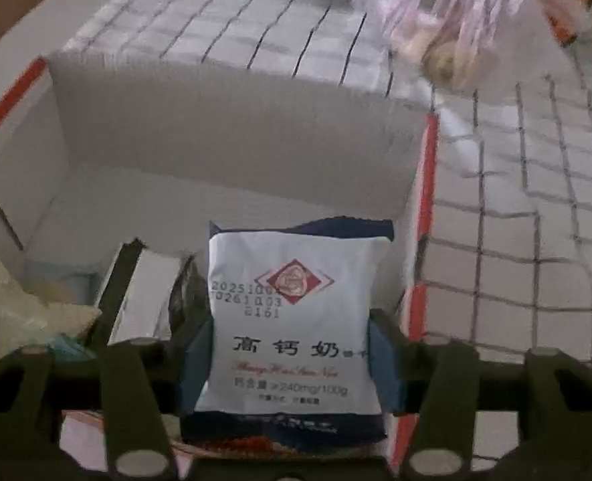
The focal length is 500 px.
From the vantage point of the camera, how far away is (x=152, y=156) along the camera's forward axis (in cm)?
37.1

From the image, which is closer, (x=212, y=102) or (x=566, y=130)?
(x=212, y=102)

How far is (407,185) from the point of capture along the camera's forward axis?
0.336 meters

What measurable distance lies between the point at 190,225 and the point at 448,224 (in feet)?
0.638

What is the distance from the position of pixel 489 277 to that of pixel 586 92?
0.997 ft

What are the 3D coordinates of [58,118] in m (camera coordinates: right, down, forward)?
(-0.185, -0.092, 0.349)

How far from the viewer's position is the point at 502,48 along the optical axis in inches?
16.34

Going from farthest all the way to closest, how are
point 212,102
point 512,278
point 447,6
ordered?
point 447,6, point 512,278, point 212,102

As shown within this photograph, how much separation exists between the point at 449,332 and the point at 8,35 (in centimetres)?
59.6

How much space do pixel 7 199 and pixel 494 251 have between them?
0.357m

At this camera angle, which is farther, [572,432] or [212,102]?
[212,102]

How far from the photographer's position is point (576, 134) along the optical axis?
44.1cm

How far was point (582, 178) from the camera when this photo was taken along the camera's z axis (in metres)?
0.406

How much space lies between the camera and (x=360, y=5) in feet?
1.707

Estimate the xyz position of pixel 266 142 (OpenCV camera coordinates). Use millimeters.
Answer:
(-20, -67, 336)

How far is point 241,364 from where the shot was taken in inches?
5.34

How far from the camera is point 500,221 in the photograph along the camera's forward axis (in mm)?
372
